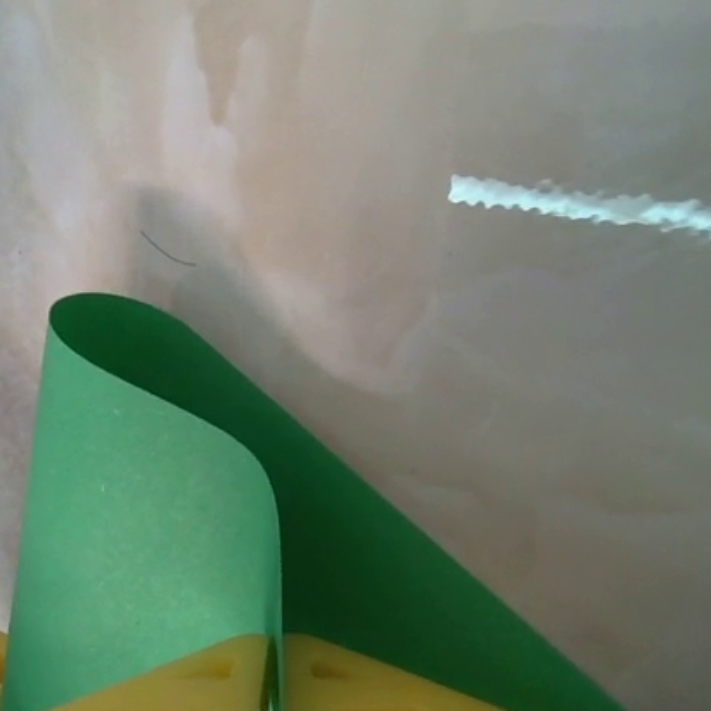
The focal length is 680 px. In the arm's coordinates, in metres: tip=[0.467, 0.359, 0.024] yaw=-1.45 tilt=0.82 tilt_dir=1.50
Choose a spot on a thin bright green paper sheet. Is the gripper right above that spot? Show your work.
Thin bright green paper sheet: pixel (194, 521)
Spot straight below the gripper: (321, 636)
Offset right in the picture ~ -0.017 m
Offset up in the picture ~ 0.016 m
Picture right, in the arm's axes = (cos(yaw), sin(yaw)) = (cos(-1.45), sin(-1.45)) = (0.121, -0.993)
Picture up, in the arm's axes = (-sin(yaw), cos(yaw)) = (0.993, 0.121)
Move = offset right * picture right + offset up * picture up = -0.017 * (0.121, -0.993) + 0.016 * (0.993, 0.121) = (0.014, 0.019) m
Target = tip + move = (0.467, 0.359) + (0.014, 0.019) = (0.481, 0.378) m
Distance to move = sqrt(0.014**2 + 0.019**2) = 0.024 m
Lined up (within 0.02 m)? 0.024 >= 0.02, so no
